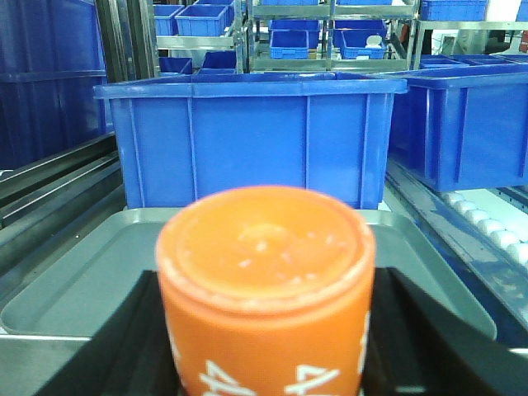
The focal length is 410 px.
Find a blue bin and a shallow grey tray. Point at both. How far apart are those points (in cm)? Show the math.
Blue bin: pixel (190, 148), depth ≈ 49.3 cm
Shallow grey tray: pixel (70, 300), depth ≈ 34.9 cm
Gap across the image ≈ 16.1 cm
Depth gap = 49.3 − 34.9 = 14.4 cm
Straight-line distance = √(gap across the image² + depth gap²) = √(16.1² + 14.4²) = 21.6 cm
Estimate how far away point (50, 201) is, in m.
0.52
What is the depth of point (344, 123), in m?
0.48
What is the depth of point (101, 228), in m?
0.46
